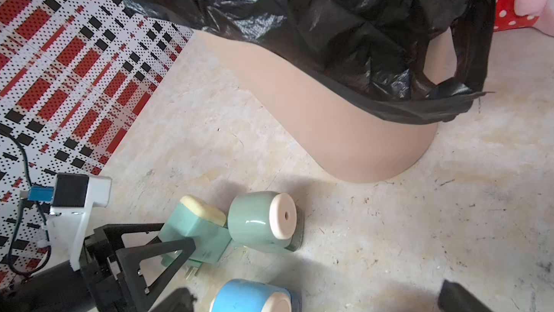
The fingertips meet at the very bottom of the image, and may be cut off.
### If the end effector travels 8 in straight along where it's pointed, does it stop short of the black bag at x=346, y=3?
No

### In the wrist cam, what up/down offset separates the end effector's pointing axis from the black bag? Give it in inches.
up: 3.8

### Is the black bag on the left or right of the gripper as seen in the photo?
right

